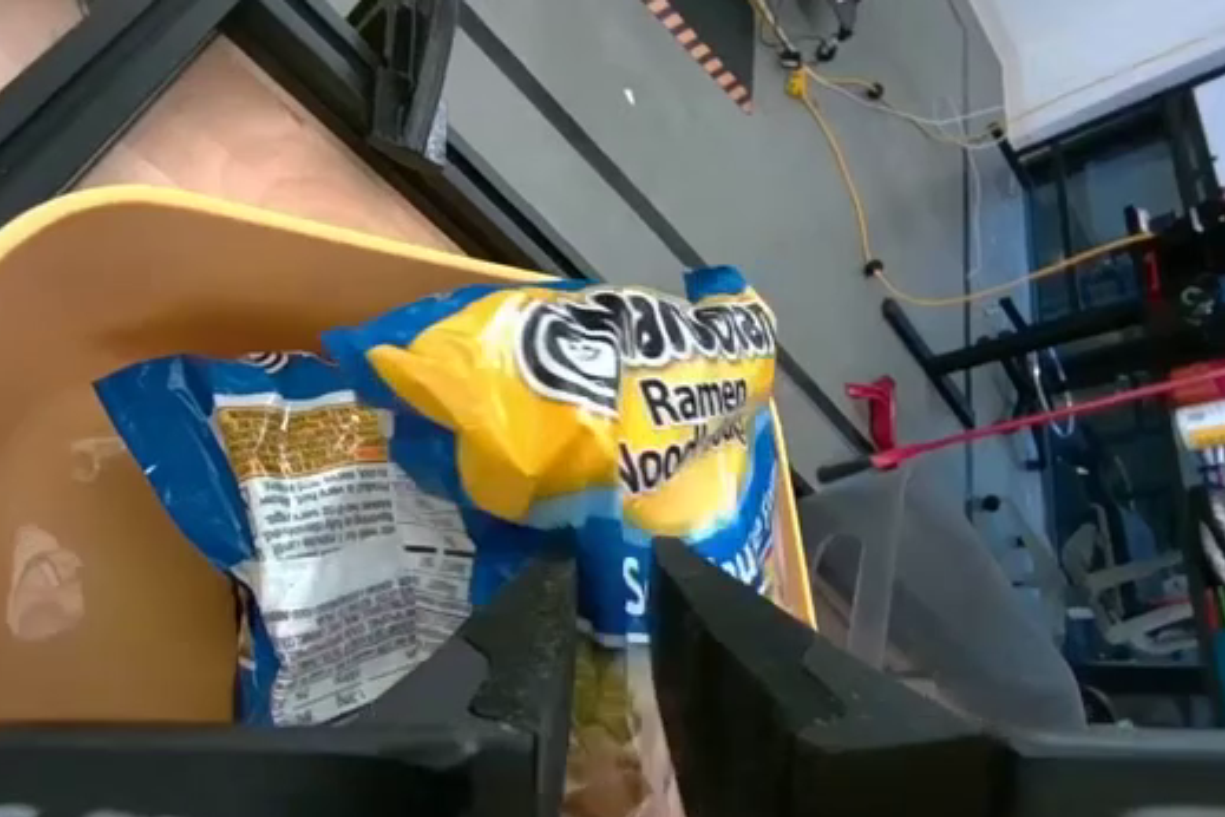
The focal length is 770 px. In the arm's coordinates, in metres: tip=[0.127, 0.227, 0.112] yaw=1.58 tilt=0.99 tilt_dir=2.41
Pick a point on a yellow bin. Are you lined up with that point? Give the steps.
Yellow bin: pixel (64, 600)
Going straight down, the gripper lands at: (242, 614)
Error right in the picture ≈ -0.039 m
Error up in the picture ≈ 0.000 m
Picture right, in the arm's axes = (cos(yaw), sin(yaw)) = (cos(1.58), sin(1.58)) = (-0.009, 1.000)
Picture up, in the arm's axes = (-sin(yaw), cos(yaw)) = (-1.000, -0.009)
Move = error right × picture right + error up × picture up = -0.039 × (-0.009, 1.000) + 0.000 × (-1.000, -0.009) = (0.000, -0.039) m
Goal = tip + move = (0.127, 0.227) + (0.000, -0.039) = (0.127, 0.188) m
Length of the move = √(0.000² + (-0.039)²) = 0.039 m
Lined up (within 0.02 m)? 0.039 ≥ 0.02, so no
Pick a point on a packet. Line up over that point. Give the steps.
Packet: pixel (572, 390)
Going straight down, the gripper lands at: (242, 614)
Error right in the picture ≈ -0.012 m, after correcting for the viewing angle (in raw pixels, the point is right of the landing spot)
Error up in the picture ≈ 0.022 m
Picture right, in the arm's axes = (cos(yaw), sin(yaw)) = (cos(1.58), sin(1.58)) = (-0.009, 1.000)
Picture up, in the arm's axes = (-sin(yaw), cos(yaw)) = (-1.000, -0.009)
Move = error right × picture right + error up × picture up = -0.012 × (-0.009, 1.000) + 0.022 × (-1.000, -0.009) = (-0.022, -0.012) m
Goal = tip + move = (0.127, 0.227) + (-0.022, -0.012) = (0.105, 0.215) m
Length of the move = √((-0.022)² + (-0.012)²) = 0.025 m
Lined up before moving (within 0.02 m)? 0.025 ≥ 0.02, so no
